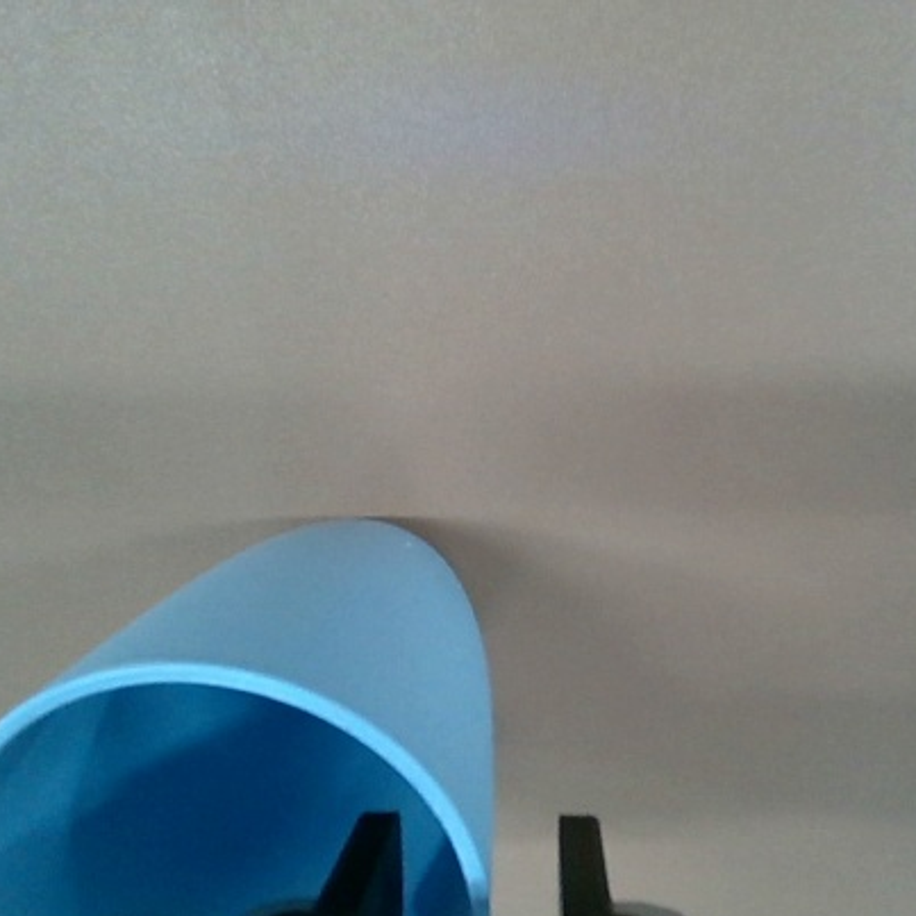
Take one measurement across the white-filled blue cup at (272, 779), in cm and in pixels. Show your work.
Physical size ≈ 6.6 cm
Edges: (13, 709), (491, 839)
Size in the image = sqrt((491 - 13)^2 + (839 - 709)^2) = 495 px
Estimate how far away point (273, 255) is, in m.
0.20
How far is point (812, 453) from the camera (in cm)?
20.5
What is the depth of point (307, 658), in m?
0.12
